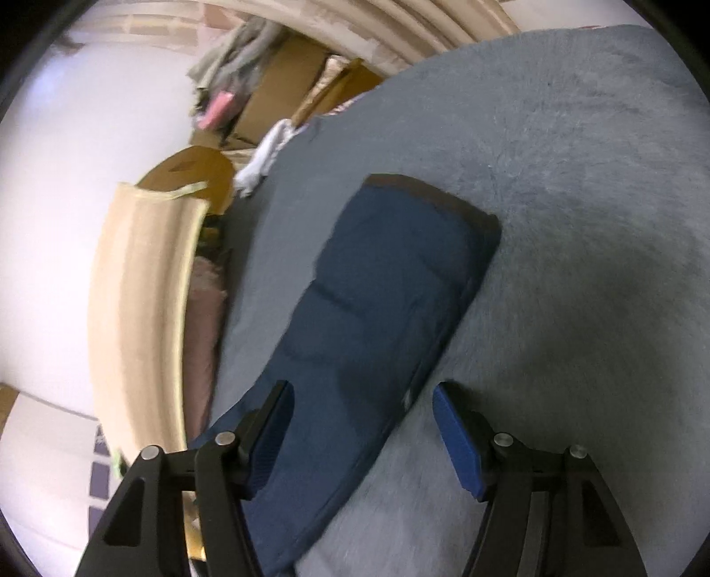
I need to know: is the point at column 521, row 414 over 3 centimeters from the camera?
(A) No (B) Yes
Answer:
B
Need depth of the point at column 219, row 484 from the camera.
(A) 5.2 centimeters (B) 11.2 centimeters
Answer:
A
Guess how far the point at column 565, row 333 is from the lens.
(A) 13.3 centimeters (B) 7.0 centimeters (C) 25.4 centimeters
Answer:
B
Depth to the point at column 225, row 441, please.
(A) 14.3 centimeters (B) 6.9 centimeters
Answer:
B
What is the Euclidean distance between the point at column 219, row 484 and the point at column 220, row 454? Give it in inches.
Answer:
0.5 inches
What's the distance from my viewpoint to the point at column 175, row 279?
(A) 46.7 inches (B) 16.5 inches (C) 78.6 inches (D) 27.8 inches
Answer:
B
